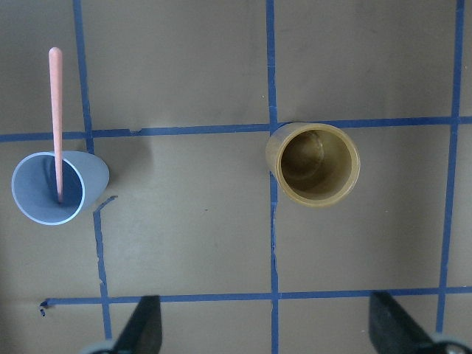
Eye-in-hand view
In gripper-forward terms, how far away is the cup @ [85, 172] from the tips?

221 millimeters

Would you need to slide right to line up with the cup @ [85, 172]?

no

Wrist camera view: which way, up or down, to aim the gripper at the cup @ [85, 172]?

up

